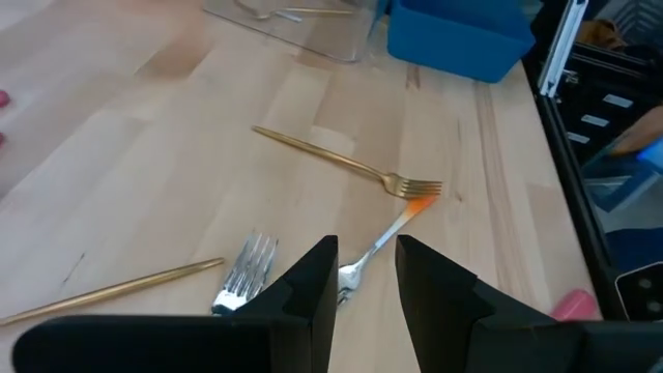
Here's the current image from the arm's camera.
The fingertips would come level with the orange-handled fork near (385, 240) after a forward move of 0.15 metres.
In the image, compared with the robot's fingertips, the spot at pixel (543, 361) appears lower.
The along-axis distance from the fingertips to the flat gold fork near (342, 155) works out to 0.22 metres.
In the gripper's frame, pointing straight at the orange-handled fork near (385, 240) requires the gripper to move down.
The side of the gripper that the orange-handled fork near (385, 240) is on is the right.
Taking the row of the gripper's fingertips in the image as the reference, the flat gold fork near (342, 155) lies above it.
